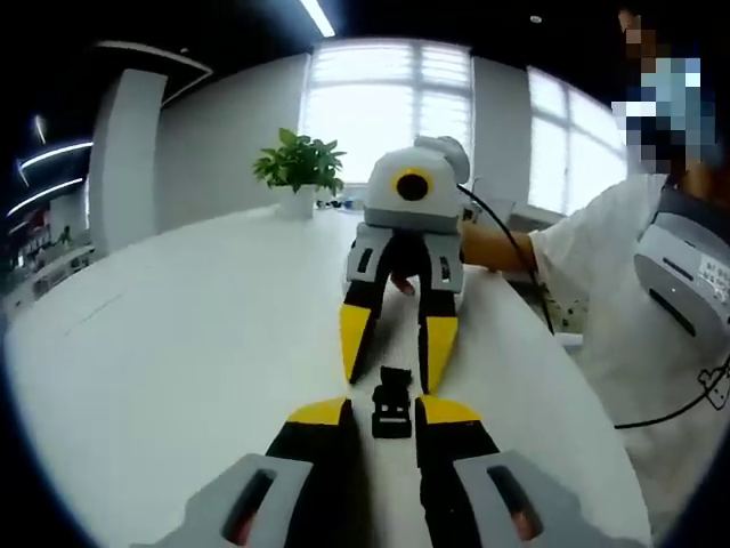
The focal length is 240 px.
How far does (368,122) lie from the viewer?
6.562ft

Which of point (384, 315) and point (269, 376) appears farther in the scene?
point (384, 315)

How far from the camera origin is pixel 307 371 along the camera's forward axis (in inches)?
5.81

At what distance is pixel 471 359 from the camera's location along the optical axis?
166 mm

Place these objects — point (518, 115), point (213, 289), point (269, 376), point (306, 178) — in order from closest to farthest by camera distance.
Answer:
point (269, 376)
point (213, 289)
point (306, 178)
point (518, 115)

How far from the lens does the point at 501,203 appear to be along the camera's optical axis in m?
1.535

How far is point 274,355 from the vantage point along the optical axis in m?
0.158

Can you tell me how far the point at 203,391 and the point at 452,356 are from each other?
176mm

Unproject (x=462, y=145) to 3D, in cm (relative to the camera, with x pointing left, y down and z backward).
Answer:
(-86.4, -140.4, -198.7)

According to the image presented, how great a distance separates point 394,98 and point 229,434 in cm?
265.7

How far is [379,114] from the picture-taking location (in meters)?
1.956

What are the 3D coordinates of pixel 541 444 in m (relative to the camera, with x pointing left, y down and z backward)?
(-0.093, 0.088, -0.089)

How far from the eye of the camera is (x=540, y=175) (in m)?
1.889

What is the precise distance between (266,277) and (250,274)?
0.104ft

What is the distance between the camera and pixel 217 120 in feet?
6.041

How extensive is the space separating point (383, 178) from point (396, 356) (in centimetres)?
13.0

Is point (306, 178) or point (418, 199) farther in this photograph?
point (306, 178)

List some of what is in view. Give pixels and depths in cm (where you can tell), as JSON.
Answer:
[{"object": "potted plant", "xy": [299, 171], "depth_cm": 80.4}, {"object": "white table", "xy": [171, 341], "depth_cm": 15.0}, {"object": "white shirt", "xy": [639, 297]}, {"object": "black plastic buckle", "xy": [391, 403], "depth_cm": 12.2}]
